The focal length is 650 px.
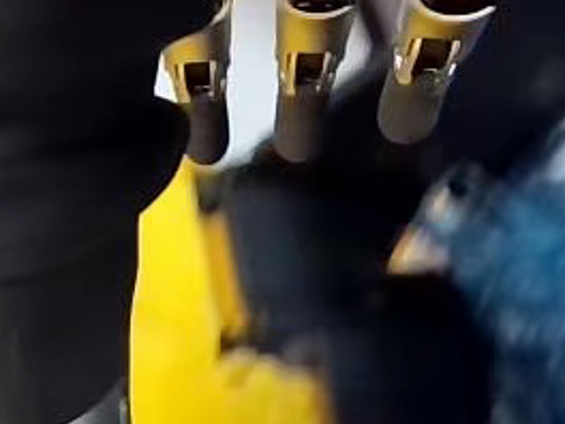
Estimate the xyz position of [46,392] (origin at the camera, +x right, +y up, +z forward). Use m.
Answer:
(-0.024, -0.018, 0.061)

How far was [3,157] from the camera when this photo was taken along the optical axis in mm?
51

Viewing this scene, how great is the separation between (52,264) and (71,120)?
0.013m

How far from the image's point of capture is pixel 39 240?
5.4 cm

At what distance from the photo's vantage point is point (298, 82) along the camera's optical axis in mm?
187

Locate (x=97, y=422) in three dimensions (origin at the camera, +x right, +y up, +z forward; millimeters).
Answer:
(-20, -23, 67)

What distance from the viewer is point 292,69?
0.182m

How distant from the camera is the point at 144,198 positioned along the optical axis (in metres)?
0.063

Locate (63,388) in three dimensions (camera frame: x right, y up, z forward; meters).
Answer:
(-0.022, -0.018, 0.062)

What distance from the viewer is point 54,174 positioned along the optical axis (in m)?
0.053

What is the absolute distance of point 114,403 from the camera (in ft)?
0.226

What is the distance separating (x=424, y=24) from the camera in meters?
0.150

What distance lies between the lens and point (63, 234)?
0.181 feet
